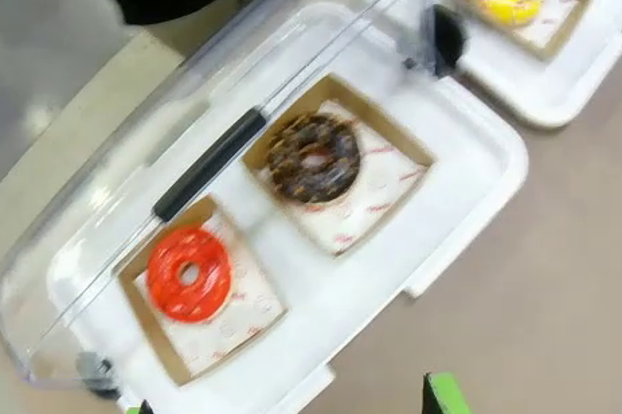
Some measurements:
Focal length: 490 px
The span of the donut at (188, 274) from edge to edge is 83 millimetres.
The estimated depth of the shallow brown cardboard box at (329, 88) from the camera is 470 millimetres.
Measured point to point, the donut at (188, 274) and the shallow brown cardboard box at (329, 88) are 236 millimetres apart.
